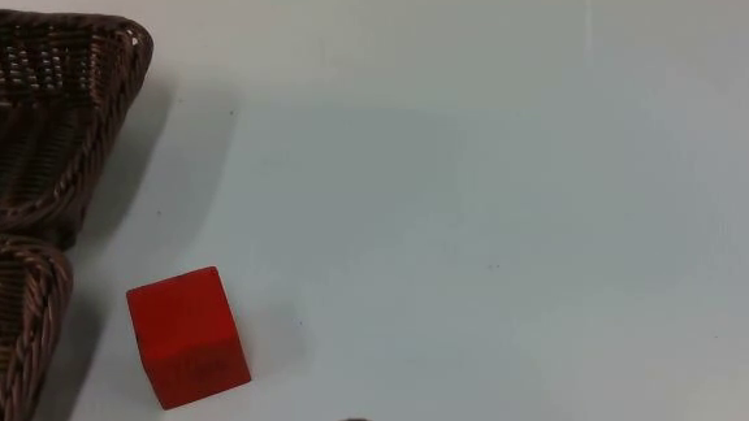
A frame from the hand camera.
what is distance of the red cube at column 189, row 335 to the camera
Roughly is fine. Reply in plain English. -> About 0.40 meters.
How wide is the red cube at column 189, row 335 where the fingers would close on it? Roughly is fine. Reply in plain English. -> I'd put it at 0.05 meters.
